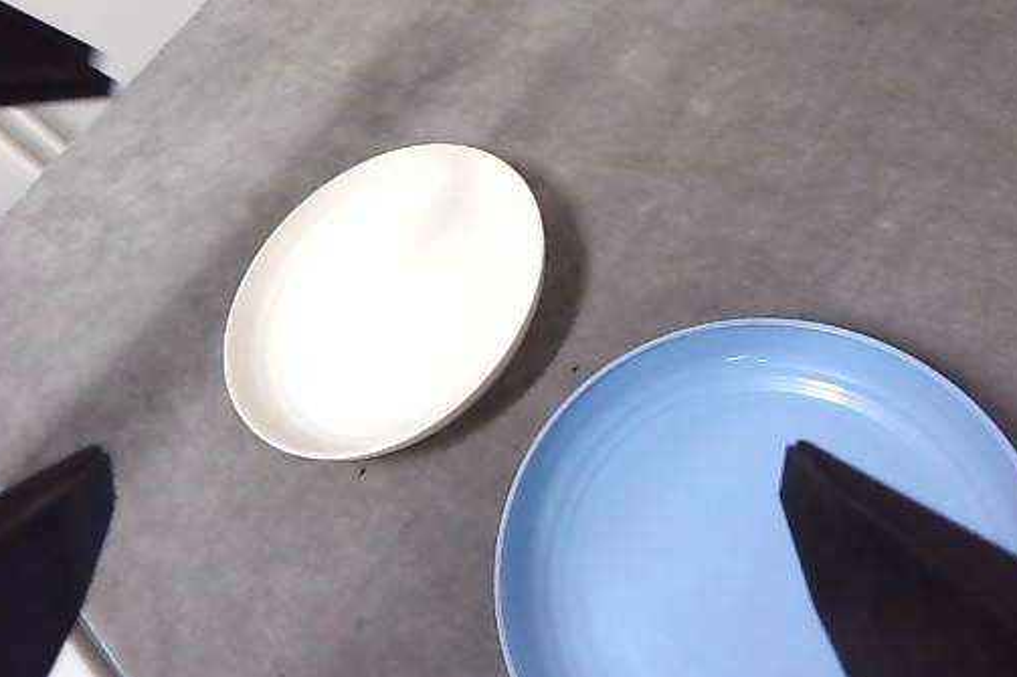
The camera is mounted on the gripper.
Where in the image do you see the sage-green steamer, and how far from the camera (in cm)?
not visible
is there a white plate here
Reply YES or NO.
YES
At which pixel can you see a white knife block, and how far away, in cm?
not in view
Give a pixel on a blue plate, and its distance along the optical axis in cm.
(757,520), 36 cm
